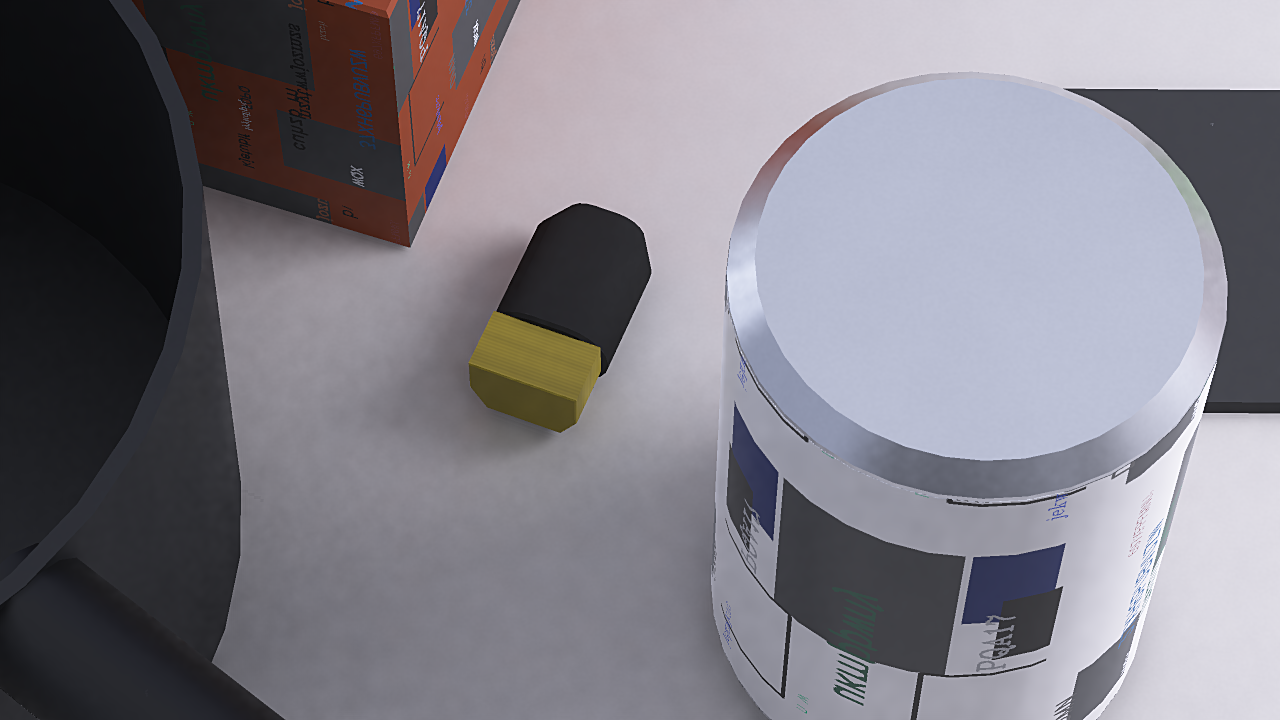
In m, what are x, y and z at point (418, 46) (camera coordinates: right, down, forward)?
(-0.038, -0.054, 0.631)

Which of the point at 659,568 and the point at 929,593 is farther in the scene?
the point at 659,568

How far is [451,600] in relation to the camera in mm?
633

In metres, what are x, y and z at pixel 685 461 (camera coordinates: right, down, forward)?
(0.008, 0.018, 0.647)

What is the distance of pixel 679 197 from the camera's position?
0.68 meters

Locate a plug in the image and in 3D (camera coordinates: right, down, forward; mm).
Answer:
(561, 316), at (-14, -8, 643)

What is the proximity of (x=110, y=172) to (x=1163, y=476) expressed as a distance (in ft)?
0.65

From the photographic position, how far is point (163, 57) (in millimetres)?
574

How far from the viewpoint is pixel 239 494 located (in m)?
0.64

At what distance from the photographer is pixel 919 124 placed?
21.68 inches

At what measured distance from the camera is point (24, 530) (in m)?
0.64

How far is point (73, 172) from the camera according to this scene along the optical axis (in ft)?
2.13

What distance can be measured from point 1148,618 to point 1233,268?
0.234ft

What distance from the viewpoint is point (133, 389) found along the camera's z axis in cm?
64.9

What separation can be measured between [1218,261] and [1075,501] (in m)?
0.04

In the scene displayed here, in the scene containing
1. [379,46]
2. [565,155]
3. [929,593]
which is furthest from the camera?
[565,155]

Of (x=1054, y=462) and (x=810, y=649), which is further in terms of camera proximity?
(x=810, y=649)

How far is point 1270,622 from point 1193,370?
11.3 centimetres
